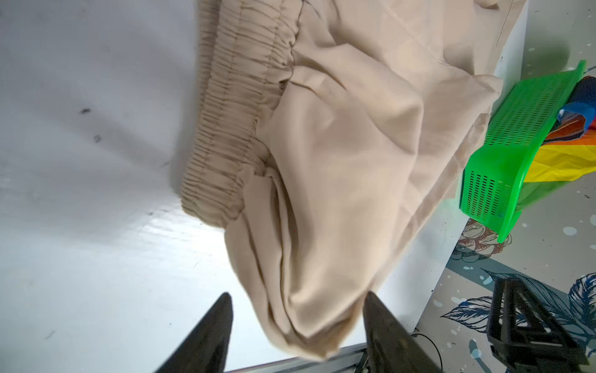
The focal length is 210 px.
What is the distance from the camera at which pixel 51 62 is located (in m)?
0.083

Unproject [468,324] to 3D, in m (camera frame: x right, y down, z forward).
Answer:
(0.516, 0.400, 0.628)

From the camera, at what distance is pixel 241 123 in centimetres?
11.9

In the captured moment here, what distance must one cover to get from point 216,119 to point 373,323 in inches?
4.69

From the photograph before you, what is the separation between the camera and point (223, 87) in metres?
0.116

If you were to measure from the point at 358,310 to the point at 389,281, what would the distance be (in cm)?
31.8

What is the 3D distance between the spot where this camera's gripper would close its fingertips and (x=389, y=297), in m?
0.409

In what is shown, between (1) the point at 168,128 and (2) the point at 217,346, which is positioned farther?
(1) the point at 168,128

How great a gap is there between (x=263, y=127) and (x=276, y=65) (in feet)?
0.109

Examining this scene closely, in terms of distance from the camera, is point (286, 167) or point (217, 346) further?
point (286, 167)

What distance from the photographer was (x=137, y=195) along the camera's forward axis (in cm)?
11.4

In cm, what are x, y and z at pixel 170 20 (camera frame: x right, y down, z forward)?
(-6.1, -7.3, 10.1)

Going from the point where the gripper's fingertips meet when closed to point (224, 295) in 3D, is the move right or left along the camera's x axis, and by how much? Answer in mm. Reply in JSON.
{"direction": "left", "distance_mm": 30}

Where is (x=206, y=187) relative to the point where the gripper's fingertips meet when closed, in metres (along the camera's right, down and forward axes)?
(-0.052, -0.048, 0.027)

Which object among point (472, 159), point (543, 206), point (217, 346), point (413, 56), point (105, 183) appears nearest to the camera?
point (217, 346)

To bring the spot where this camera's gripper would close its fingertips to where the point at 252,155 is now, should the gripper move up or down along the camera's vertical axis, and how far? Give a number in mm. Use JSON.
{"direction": "up", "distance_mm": 65}

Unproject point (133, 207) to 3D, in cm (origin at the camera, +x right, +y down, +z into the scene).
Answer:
(-8.9, 1.3, 11.4)

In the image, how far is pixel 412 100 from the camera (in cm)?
14.3

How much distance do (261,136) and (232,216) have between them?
0.151 feet

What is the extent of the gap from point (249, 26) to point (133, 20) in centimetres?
5.2

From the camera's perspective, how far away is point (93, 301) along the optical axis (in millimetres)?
116

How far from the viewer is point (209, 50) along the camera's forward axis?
0.114m

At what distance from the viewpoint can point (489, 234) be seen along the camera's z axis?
2.212 feet

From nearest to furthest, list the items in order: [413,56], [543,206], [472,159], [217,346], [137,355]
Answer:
1. [217,346]
2. [137,355]
3. [413,56]
4. [472,159]
5. [543,206]

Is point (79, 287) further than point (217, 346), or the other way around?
point (79, 287)

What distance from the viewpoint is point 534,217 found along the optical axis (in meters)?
0.622

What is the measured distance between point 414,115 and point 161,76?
0.154 m
